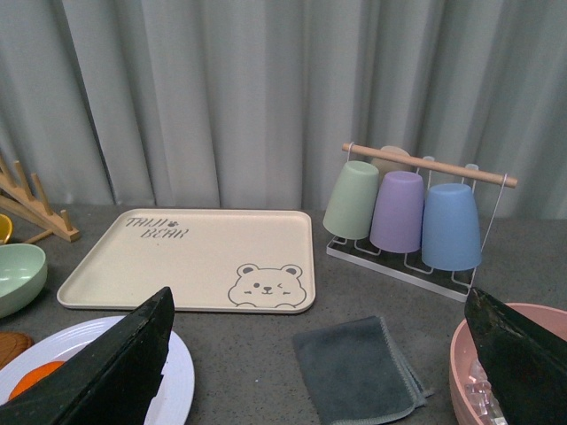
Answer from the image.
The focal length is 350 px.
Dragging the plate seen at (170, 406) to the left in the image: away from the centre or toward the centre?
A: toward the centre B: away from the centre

B

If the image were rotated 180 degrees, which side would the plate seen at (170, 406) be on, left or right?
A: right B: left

A

